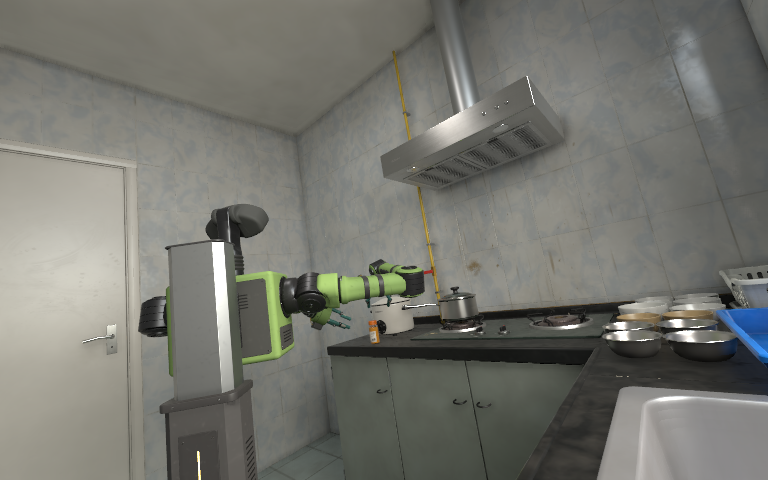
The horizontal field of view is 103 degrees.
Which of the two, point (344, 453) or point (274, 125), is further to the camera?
point (274, 125)

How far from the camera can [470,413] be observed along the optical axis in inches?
40.99

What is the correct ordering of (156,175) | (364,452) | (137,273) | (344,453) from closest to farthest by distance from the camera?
(364,452) → (344,453) → (137,273) → (156,175)

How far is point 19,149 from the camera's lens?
1533mm

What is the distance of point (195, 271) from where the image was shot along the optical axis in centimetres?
68.1

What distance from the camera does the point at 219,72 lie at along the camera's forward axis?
1.946 m

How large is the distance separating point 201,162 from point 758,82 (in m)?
2.780

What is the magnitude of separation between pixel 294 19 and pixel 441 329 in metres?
1.800

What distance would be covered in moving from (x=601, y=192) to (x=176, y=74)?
2.443 m

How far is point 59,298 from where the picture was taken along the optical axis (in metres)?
1.529

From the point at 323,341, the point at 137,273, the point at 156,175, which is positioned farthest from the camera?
the point at 323,341

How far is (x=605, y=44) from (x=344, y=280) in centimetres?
145.7

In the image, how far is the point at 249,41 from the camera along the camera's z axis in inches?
69.18

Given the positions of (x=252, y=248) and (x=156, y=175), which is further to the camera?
(x=252, y=248)

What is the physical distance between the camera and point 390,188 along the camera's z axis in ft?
6.755

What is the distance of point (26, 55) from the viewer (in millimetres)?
1627

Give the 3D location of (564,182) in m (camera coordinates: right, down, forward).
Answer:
(0.811, -0.258, 1.373)

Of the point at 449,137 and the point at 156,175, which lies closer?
the point at 449,137

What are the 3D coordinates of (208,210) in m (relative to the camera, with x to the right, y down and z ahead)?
(-1.223, -0.206, 2.129)

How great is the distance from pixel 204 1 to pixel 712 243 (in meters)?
2.384

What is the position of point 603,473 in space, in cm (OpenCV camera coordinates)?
(24.1, 25.6, 33.5)

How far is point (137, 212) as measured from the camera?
182.9cm

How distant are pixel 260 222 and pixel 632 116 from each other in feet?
4.794
